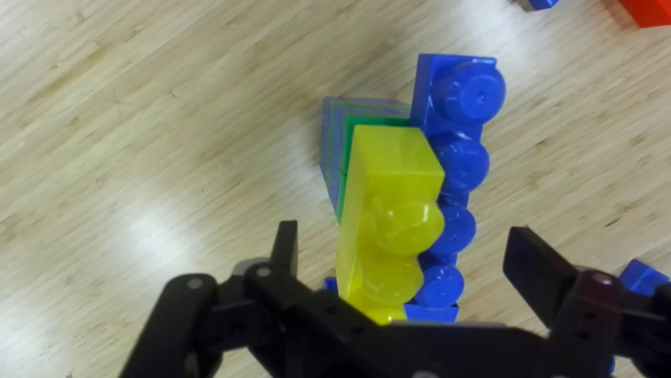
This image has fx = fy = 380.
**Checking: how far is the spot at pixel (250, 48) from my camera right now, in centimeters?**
30.1

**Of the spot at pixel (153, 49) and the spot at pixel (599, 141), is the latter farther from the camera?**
Yes.

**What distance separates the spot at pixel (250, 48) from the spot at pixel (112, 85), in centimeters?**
11.1

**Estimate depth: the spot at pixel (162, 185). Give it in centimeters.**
33.0

